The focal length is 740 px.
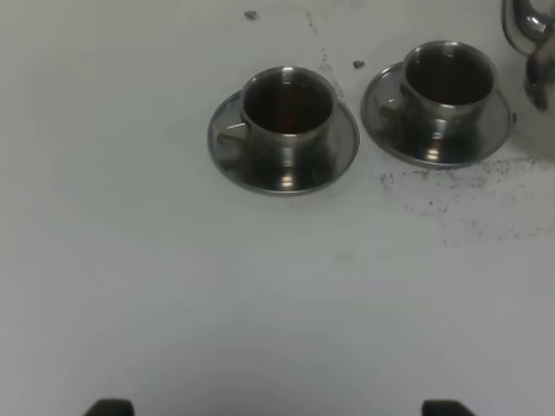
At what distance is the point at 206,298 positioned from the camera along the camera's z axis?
412 mm

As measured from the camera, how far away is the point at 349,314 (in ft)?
1.329

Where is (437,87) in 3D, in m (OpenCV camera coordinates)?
(0.100, -0.075, 0.473)

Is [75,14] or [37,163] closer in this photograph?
[37,163]

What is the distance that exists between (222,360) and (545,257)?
0.192 meters

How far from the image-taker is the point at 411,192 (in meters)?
0.455

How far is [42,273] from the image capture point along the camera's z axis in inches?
16.62

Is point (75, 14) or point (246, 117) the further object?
point (75, 14)

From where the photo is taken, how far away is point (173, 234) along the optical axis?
0.437 meters

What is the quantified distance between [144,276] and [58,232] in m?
0.062

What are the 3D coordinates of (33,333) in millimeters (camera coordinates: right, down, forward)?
(-132, 68, 399)

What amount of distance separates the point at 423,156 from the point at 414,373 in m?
0.143

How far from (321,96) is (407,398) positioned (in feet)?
0.604

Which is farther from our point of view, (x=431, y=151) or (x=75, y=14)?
(x=75, y=14)

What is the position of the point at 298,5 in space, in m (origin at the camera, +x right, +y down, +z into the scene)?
(0.016, -0.148, 0.558)

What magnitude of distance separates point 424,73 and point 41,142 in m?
0.246

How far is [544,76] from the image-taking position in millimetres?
398

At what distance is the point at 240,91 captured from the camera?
1.618 feet

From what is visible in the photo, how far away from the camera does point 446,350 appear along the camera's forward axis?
391mm

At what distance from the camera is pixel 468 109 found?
44.8cm

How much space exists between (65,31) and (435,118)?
270mm
